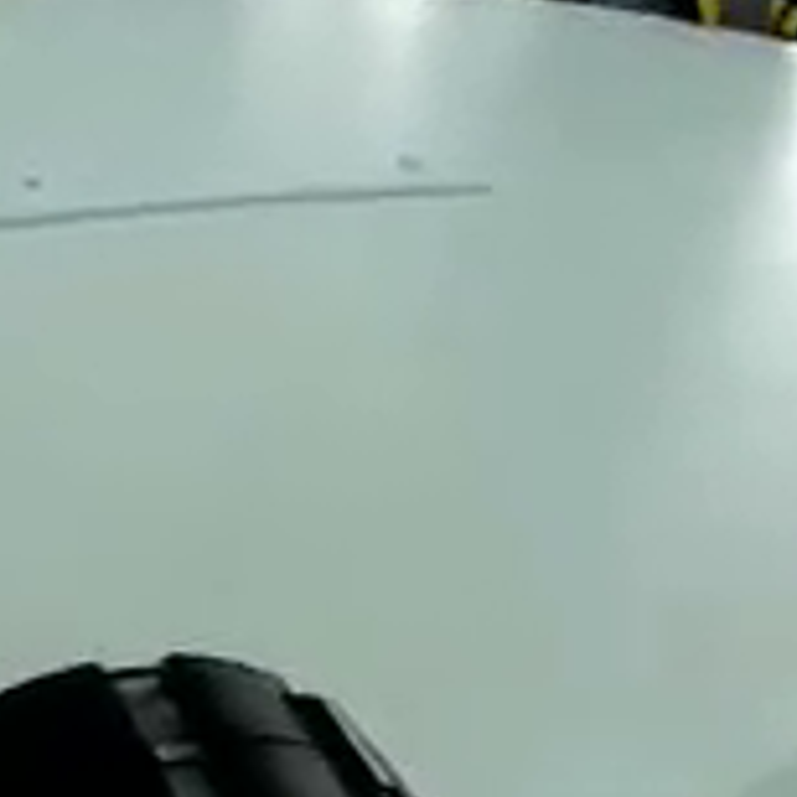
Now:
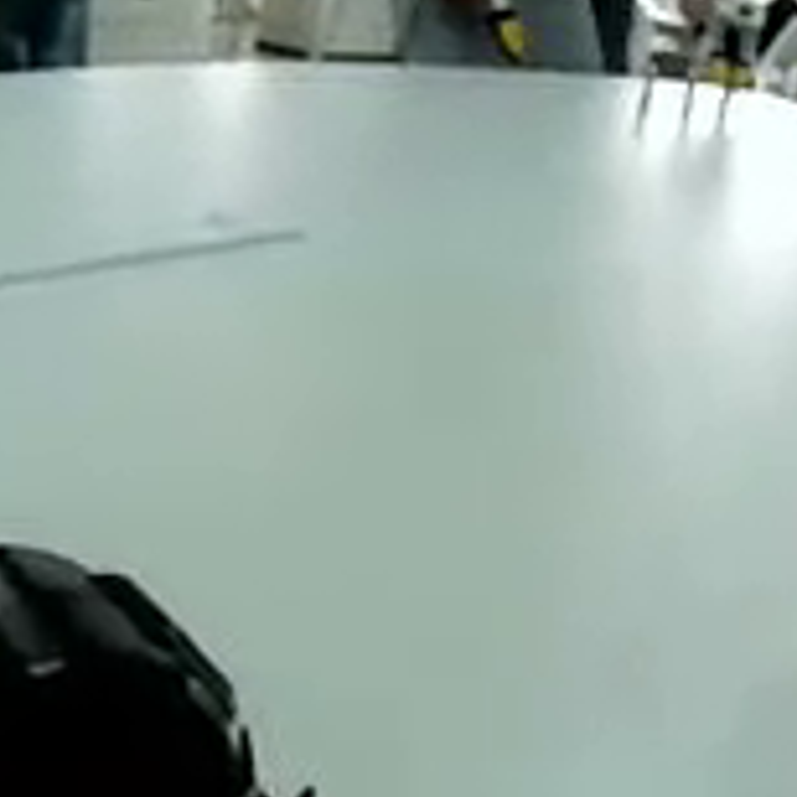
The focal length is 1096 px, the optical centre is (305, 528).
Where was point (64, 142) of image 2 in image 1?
[234, 59]
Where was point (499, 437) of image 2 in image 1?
[692, 459]
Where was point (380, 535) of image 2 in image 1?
[562, 567]
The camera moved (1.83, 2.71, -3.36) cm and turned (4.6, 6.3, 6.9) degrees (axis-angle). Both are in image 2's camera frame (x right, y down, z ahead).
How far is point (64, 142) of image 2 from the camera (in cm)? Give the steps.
Match in image 1: (234, 59)
Lens distortion: too large to triangulate
Estimated depth ~ 79.9 cm
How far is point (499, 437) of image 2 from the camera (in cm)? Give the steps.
Match in image 1: (692, 459)
Lens distortion: too large to triangulate
Estimated depth ~ 41.3 cm
